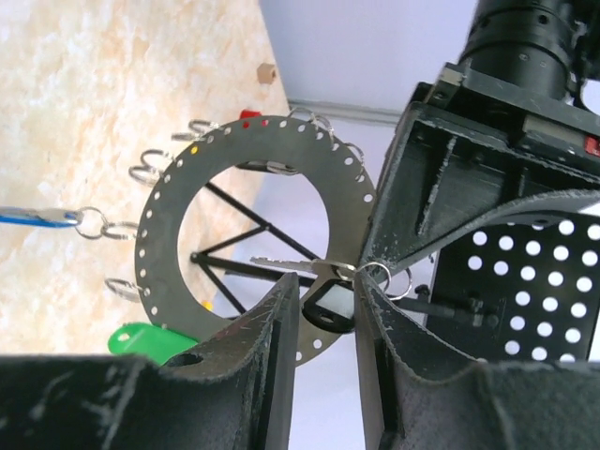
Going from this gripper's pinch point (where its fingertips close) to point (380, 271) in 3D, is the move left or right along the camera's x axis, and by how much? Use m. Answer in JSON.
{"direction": "right", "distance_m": 0.026}

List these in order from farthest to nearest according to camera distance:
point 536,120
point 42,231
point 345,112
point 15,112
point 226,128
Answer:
1. point 345,112
2. point 42,231
3. point 15,112
4. point 226,128
5. point 536,120

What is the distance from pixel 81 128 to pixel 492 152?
0.460 metres

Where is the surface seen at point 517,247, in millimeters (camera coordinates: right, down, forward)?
(363, 37, 641)

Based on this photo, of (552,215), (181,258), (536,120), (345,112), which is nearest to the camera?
(536,120)

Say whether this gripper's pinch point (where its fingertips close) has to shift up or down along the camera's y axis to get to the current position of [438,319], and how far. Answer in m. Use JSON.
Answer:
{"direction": "down", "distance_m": 0.143}

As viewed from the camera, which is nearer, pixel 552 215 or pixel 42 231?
pixel 552 215

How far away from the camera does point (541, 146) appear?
17.0 centimetres

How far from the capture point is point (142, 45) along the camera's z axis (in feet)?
1.785

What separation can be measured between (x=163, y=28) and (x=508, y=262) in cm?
63.3

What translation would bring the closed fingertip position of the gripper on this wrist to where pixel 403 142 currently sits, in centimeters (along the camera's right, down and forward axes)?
(3.7, -5.9, 3.2)

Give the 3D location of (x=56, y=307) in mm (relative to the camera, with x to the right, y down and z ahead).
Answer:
(-283, 97, 498)

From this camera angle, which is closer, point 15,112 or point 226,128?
point 226,128

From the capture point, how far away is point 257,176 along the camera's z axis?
949 mm

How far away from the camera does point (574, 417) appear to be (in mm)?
29

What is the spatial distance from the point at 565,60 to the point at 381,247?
135 millimetres

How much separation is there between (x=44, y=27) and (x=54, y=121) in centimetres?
9.0

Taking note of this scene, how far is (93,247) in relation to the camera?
532 millimetres

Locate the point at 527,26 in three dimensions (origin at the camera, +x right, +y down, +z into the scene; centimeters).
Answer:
(11.5, -10.0, 19.4)

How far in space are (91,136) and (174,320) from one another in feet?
1.203

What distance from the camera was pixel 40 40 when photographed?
1.383 ft

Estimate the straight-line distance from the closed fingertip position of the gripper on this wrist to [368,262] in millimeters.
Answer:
38

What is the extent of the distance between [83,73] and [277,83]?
54.1cm

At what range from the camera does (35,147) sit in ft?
1.431

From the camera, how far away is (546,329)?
626 millimetres

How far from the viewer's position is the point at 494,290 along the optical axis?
2.147 ft

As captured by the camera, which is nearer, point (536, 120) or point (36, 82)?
point (536, 120)
